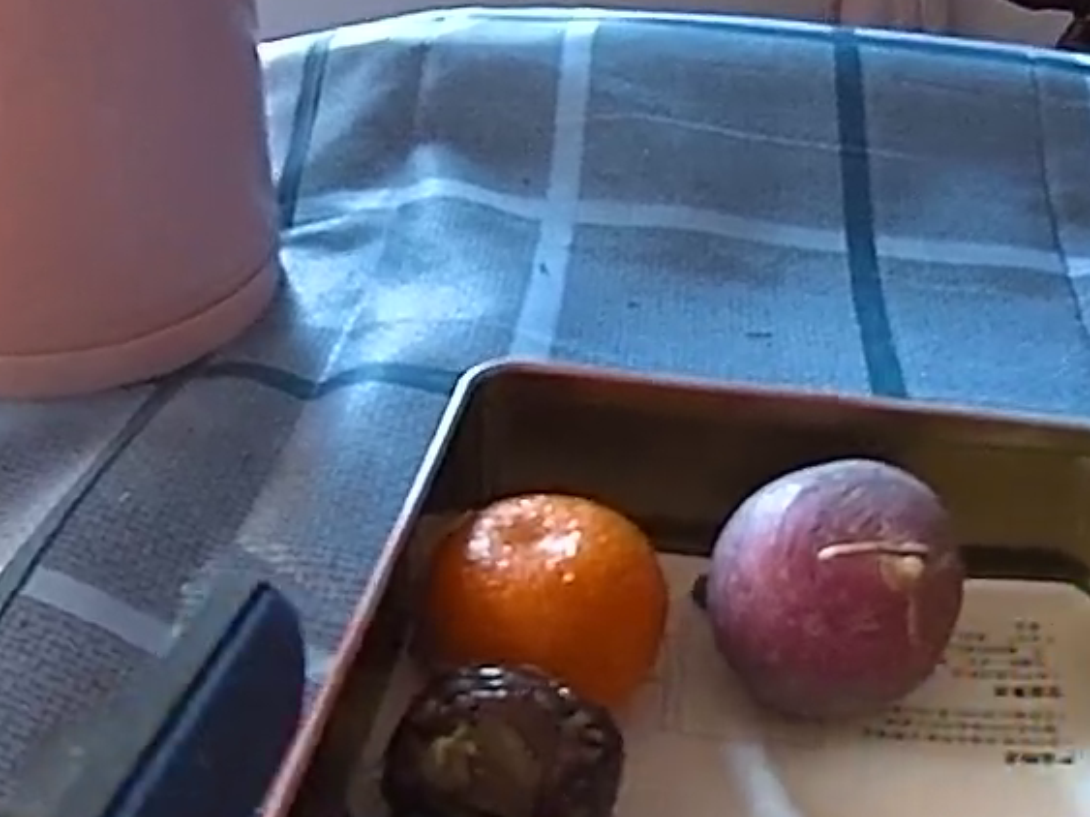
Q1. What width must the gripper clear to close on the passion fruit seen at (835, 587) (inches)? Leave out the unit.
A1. 2

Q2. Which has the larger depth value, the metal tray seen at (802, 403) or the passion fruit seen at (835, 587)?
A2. metal tray

